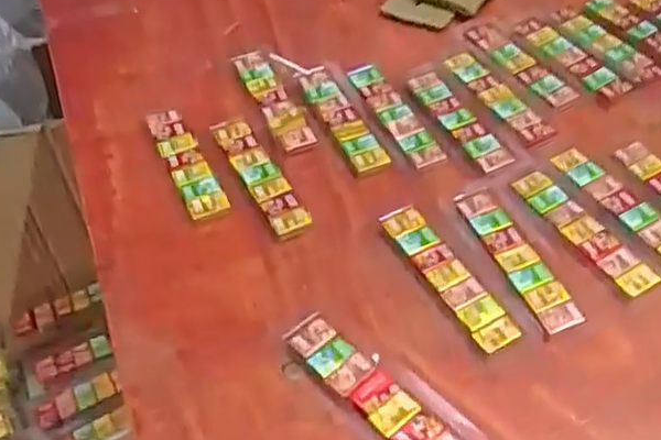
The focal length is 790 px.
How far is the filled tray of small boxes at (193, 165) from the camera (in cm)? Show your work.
Edge pixels: (161, 112), (213, 216)
Actual size ≈ 8.1 cm
Apparent size = √((213 - 161)² + (216 - 112)²) = 116 px
Distance from the camera = focal length × actual size / apparent size = 790 × 8.1 / 116 = 55.2 cm
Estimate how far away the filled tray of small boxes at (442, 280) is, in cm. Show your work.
Edge pixels: (394, 210), (508, 346)
Actual size ≈ 10.9 cm
Apparent size = √((508 - 394)² + (346 - 210)²) = 177 px
Distance from the camera = focal length × actual size / apparent size = 790 × 10.9 / 177 = 48.6 cm
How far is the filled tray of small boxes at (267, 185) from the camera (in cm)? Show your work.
Edge pixels: (224, 121), (297, 232)
Actual size ≈ 9.1 cm
Apparent size = √((297 - 224)² + (232 - 121)²) = 133 px
Distance from the camera = focal length × actual size / apparent size = 790 × 9.1 / 133 = 54.1 cm
